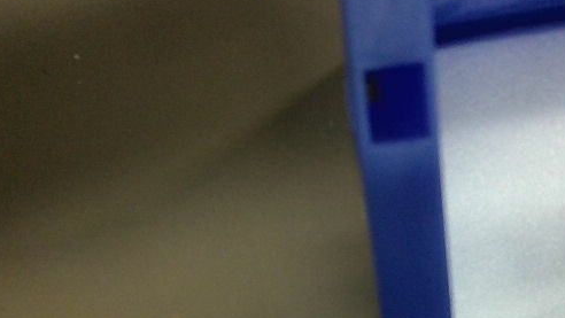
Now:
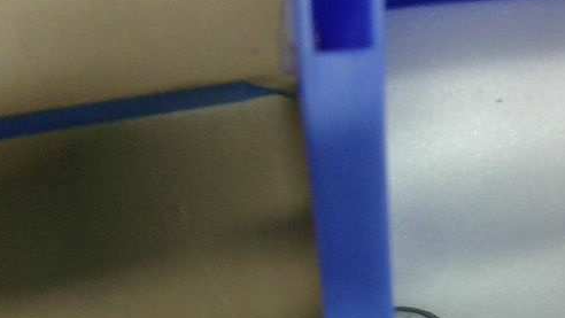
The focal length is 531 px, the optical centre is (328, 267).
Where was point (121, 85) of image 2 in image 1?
out of view
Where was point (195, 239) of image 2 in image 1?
out of view
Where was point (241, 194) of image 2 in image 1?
out of view
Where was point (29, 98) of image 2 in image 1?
out of view
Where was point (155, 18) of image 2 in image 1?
out of view
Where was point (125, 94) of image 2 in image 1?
out of view
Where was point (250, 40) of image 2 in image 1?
out of view
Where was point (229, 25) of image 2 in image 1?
out of view
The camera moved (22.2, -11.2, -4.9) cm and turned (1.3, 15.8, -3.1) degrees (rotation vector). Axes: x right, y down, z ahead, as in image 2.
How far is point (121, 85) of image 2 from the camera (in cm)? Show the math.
Match in image 1: out of view, so can't triangulate
Depth ≈ 23.6 cm
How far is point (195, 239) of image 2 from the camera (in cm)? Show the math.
Match in image 1: out of view, so can't triangulate
Depth ≈ 26.5 cm
